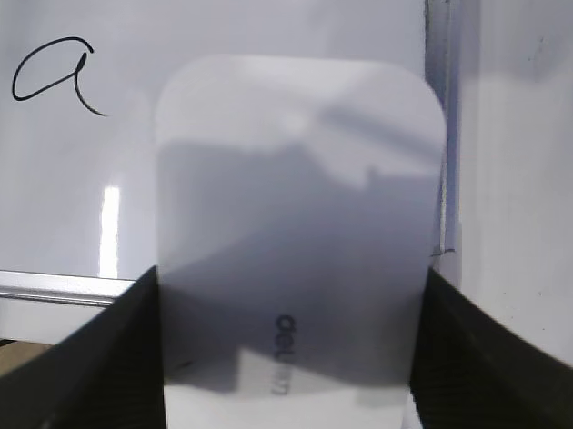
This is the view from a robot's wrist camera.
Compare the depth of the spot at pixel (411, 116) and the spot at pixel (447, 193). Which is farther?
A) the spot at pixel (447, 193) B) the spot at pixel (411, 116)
A
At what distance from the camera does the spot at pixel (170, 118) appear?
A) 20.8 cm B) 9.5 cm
B
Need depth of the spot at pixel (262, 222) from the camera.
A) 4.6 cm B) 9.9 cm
B
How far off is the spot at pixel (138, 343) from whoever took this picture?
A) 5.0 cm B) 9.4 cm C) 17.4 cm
B
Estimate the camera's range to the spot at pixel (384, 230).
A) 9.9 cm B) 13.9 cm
A
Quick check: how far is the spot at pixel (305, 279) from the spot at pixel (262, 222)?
1.7 cm.
